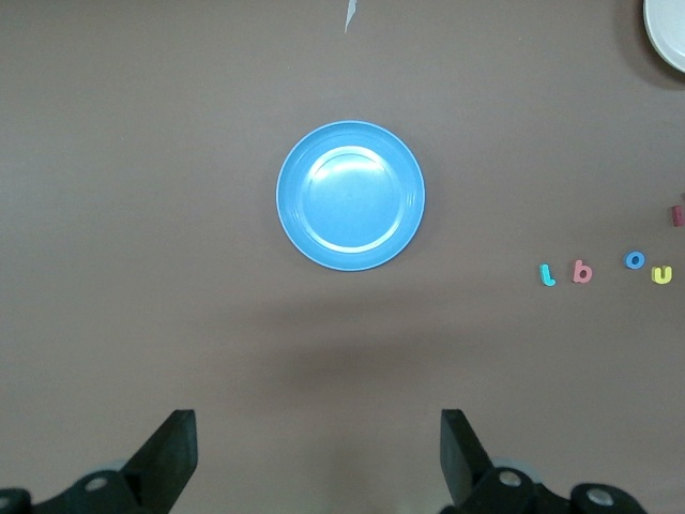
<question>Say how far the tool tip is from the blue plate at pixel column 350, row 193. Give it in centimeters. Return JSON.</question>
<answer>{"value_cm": 43}</answer>
